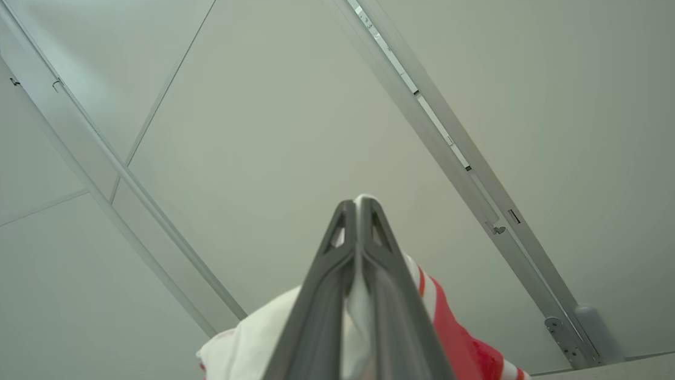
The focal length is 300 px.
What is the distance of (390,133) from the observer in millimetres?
625

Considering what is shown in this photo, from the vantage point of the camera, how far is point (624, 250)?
1.663 ft

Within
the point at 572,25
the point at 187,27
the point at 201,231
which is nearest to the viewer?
the point at 572,25

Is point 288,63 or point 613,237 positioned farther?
point 288,63

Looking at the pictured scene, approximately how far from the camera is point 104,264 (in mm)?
994

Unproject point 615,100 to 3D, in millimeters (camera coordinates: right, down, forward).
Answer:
(435, -140, 438)

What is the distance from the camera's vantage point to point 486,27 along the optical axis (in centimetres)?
47.9

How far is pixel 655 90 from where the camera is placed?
16.13 inches

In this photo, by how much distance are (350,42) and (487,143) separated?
330 millimetres

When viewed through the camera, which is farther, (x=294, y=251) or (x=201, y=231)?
(x=201, y=231)

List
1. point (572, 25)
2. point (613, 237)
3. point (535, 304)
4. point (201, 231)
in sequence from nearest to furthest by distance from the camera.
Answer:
point (572, 25)
point (613, 237)
point (535, 304)
point (201, 231)

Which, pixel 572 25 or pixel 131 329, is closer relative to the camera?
pixel 572 25

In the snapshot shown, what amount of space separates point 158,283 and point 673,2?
1412 millimetres

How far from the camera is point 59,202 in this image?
3.201 feet

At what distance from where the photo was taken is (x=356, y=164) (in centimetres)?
69.0

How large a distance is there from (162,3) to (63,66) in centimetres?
62.8

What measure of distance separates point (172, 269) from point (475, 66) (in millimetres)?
1209

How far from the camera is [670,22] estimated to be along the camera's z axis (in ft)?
1.22

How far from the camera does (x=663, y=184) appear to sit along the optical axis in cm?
44.6

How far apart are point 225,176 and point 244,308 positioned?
543 mm

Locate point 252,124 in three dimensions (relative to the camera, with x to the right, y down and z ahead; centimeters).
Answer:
(-21.8, -16.7, 78.2)

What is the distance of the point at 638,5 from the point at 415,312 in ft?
1.95

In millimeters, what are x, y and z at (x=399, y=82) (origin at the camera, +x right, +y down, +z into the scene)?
(121, -207, 576)
